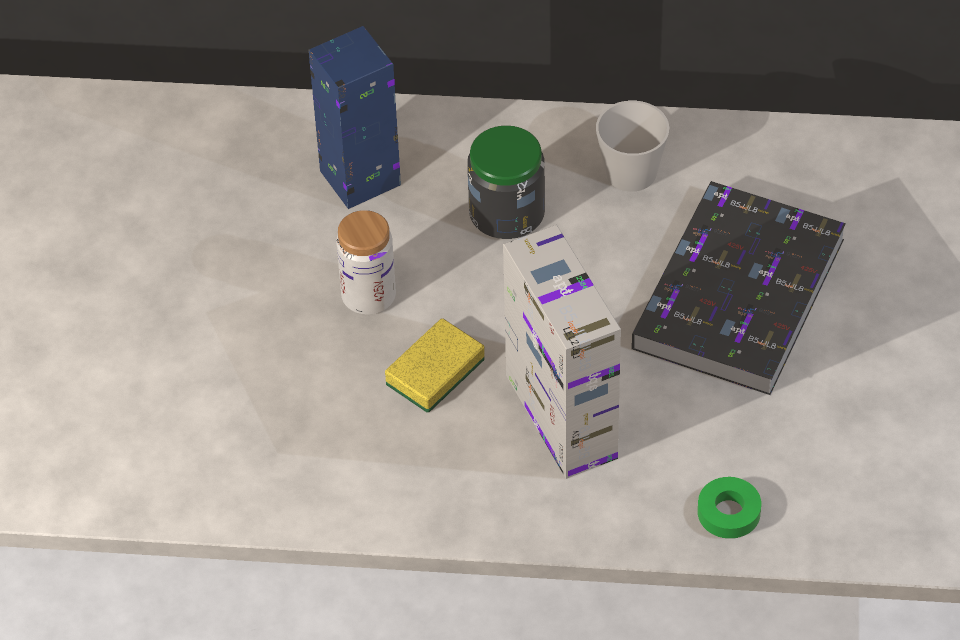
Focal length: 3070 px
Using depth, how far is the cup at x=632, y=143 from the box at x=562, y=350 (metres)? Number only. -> 0.52
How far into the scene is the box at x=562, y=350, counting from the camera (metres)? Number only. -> 3.23
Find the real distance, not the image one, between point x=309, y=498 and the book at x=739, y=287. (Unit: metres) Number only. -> 0.55
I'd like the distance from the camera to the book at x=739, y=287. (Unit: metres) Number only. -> 3.52
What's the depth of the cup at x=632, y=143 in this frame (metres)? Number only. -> 3.67
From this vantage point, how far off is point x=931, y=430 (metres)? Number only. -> 3.43
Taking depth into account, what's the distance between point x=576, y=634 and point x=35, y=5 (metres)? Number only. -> 1.07
